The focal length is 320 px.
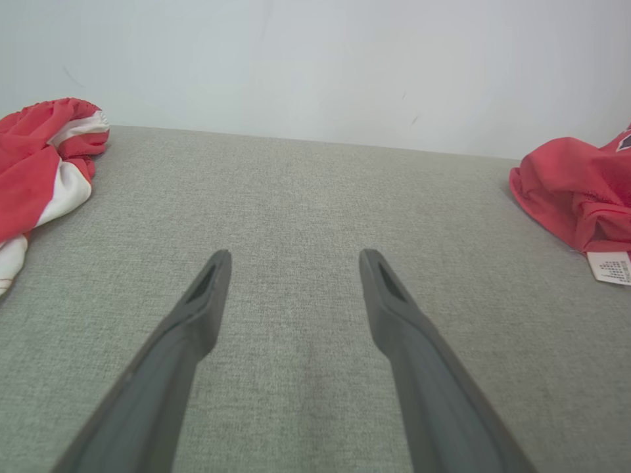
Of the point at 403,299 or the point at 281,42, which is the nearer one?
the point at 403,299

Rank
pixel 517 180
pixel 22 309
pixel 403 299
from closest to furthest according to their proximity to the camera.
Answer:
pixel 403 299 < pixel 22 309 < pixel 517 180

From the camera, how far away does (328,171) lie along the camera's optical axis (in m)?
0.319

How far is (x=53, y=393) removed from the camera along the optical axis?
0.129m

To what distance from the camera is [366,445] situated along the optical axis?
0.443 ft

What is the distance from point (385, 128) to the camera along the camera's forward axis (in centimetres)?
58.1

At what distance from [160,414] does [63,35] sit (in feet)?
2.071

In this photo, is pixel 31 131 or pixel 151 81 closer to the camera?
pixel 31 131

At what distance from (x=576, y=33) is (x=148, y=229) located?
693mm

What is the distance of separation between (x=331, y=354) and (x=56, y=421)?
0.129 meters

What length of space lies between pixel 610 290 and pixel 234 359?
0.265 meters

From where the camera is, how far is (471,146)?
2.015ft

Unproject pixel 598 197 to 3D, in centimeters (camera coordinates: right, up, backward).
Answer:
(21.7, 3.0, -25.1)

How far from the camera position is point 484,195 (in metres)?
0.319

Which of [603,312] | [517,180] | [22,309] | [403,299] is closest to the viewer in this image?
[403,299]

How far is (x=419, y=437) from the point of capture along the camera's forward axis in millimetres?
61

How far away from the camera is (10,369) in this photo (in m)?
0.132

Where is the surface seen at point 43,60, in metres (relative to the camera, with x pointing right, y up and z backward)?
(-0.433, 0.282, -0.465)

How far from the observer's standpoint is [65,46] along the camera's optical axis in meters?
0.459

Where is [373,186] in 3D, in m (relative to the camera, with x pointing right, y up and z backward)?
(0.053, 0.047, -0.303)

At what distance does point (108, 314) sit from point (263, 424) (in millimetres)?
102

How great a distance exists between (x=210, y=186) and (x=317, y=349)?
17.4 centimetres
